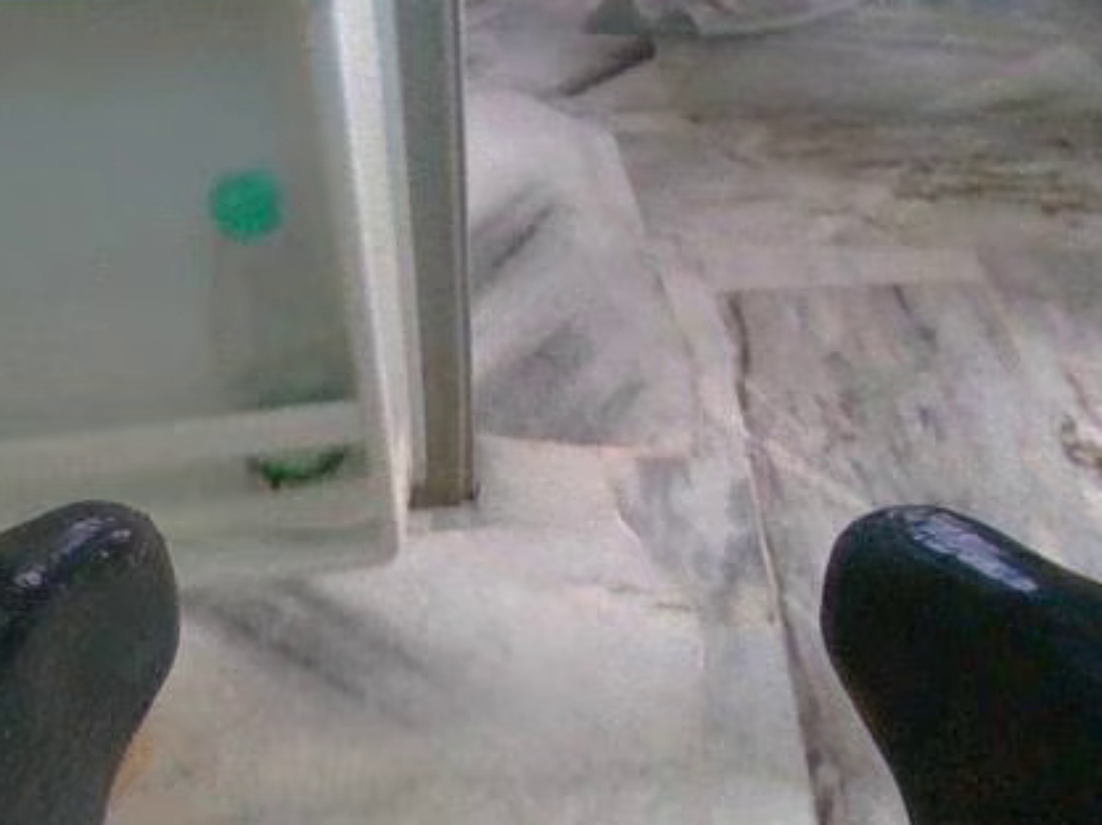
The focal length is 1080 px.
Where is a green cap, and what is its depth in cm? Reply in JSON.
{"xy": [244, 202], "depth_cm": 45.1}
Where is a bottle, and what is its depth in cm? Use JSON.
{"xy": [260, 255], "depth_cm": 47.6}
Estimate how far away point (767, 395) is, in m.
1.080
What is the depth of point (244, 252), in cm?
47.6
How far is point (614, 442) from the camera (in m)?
1.044
